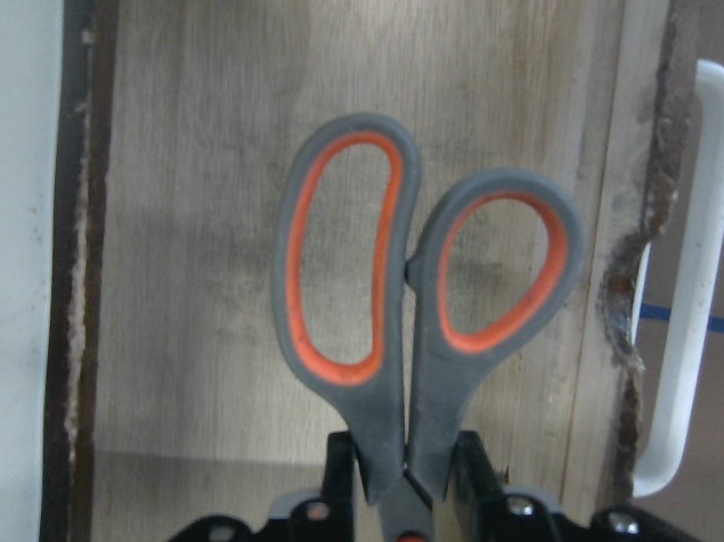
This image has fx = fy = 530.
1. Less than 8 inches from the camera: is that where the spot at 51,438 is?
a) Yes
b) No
a
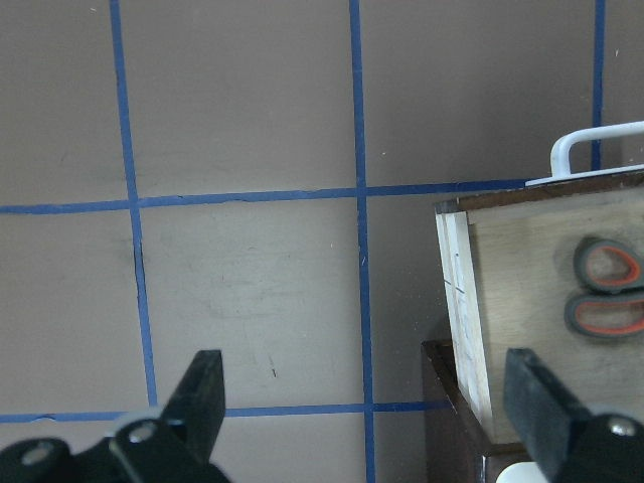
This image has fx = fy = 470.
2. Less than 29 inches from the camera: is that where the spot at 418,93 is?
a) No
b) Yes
b
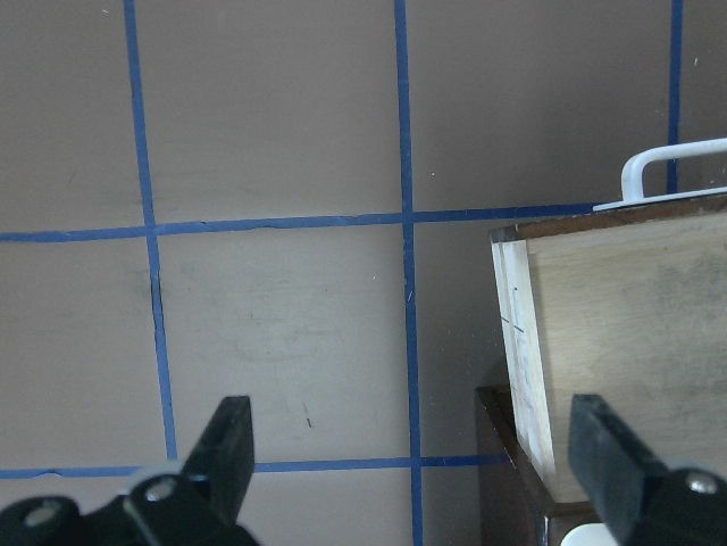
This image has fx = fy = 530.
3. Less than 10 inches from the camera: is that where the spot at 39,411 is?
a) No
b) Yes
a
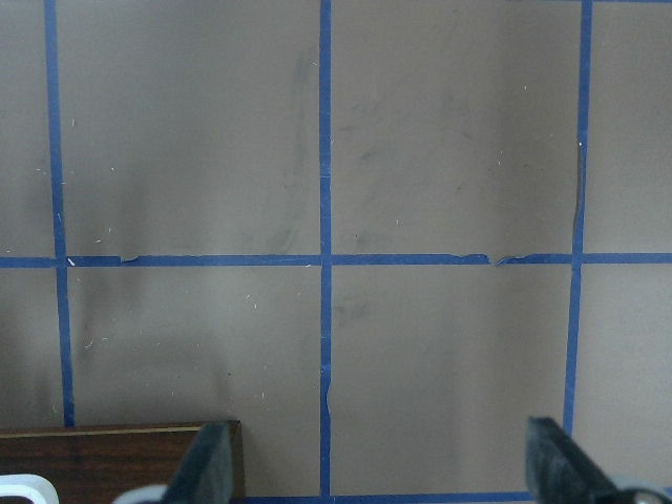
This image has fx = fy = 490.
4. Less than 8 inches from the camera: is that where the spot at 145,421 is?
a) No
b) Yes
a
